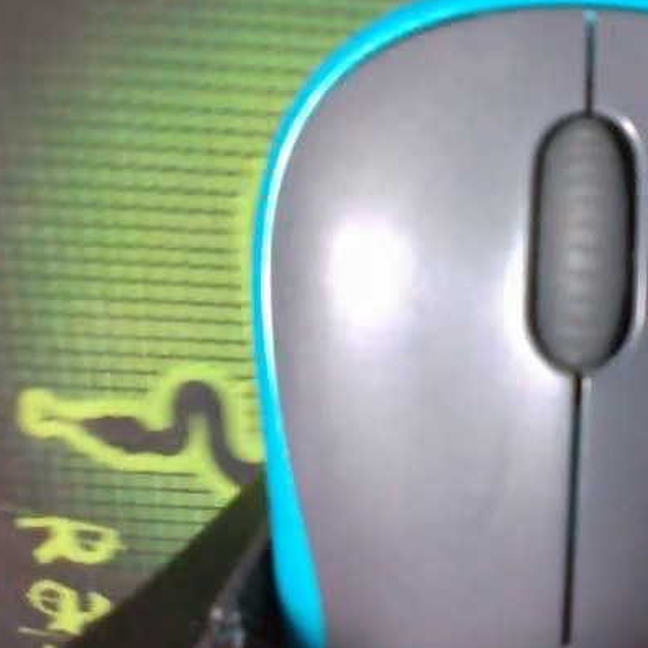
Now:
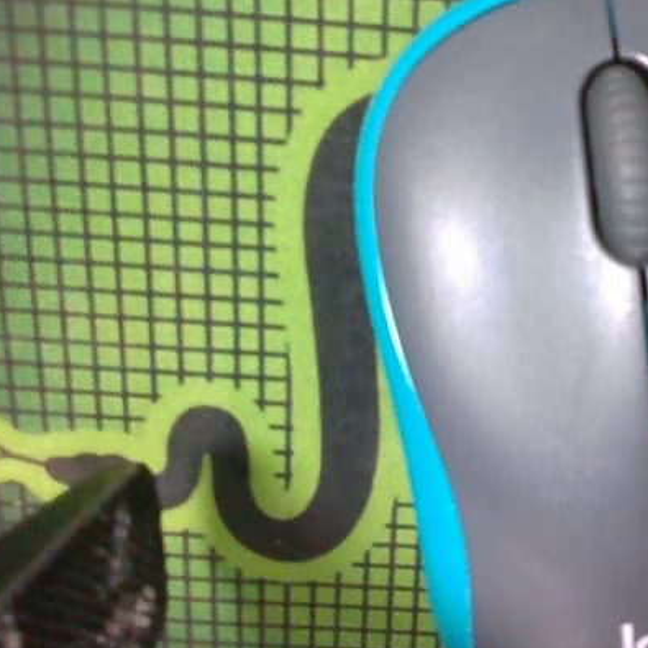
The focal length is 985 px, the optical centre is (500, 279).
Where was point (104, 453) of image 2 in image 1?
[121, 415]
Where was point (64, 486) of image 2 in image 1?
[93, 439]
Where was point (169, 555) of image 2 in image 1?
[171, 489]
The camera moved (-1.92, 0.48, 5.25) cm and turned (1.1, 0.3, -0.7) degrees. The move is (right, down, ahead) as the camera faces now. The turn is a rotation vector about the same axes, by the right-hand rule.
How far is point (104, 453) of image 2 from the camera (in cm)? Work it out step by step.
Same point in image 1: (121, 415)
Lens distortion: small
Corrected for the turn = (121, 415) rotated by (-1.1, -0.3, 0.7) degrees = (112, 430)
Parallax in y = 430 − 453 = -23 px
Pixels from centre = 430 − 279 = 151 px
Depth = (focal length × move down − pixels from centre × move ahead) / parallax = (985 × 0.48 − 151 × 5.25) / (-23) = (472.8 − 792.75) / (-23) = -319.95 / (-23) = 13.9 cm
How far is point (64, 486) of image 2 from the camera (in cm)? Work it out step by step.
Same point in image 1: (93, 439)
Lens distortion: too large to triangulate
Depth ≈ 14.1 cm
